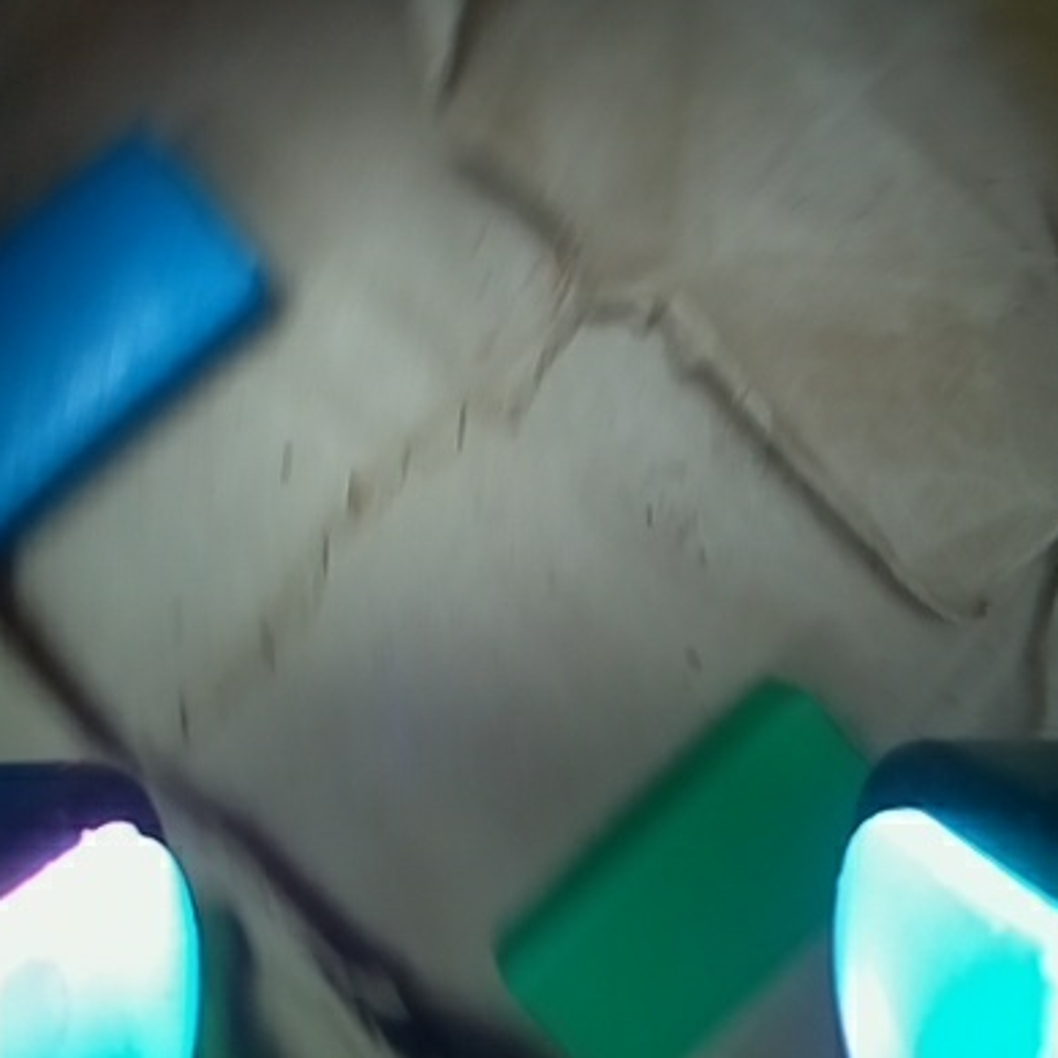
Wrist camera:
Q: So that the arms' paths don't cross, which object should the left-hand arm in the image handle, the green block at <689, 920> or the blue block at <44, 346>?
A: the blue block
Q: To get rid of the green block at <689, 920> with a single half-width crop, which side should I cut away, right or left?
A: right
